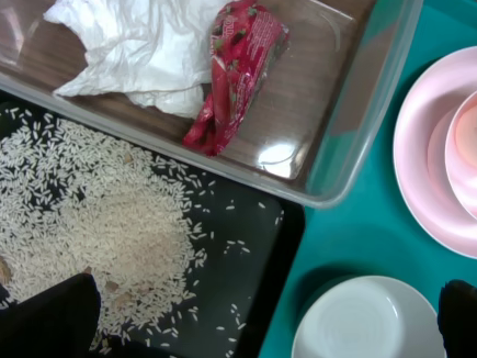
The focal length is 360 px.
With depth held fixed, what translation aligns the gripper with the white napkin at (x=139, y=12)? Tell me briefly. 9.6 centimeters left and 6.0 centimeters up in the tool frame.
Between the white bowl at (x=368, y=325) and the black tray at (x=241, y=280), which lies closer to the gripper fingers? Answer in a sentence. My pick is the black tray.
How far away from the viewer does the white napkin at (x=139, y=12) sit? Tell me briefly. Approximately 26.0 centimeters.
my fingertips and the red wrapper at (x=249, y=34): how far apart? Answer in a sentence. It's 21.2 centimeters.
